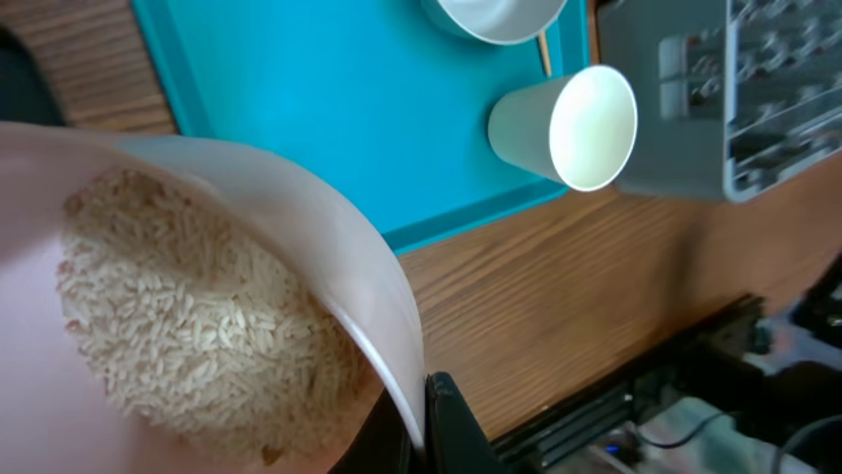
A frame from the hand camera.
the small white cup located at [588, 129] breadth (centimeters)	9.5
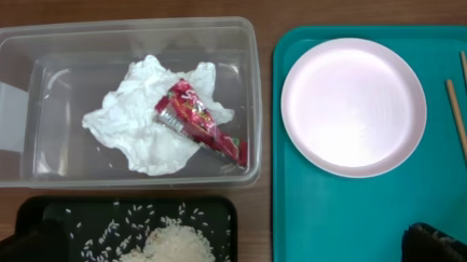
the large white plate breadth (centimeters)	18.8
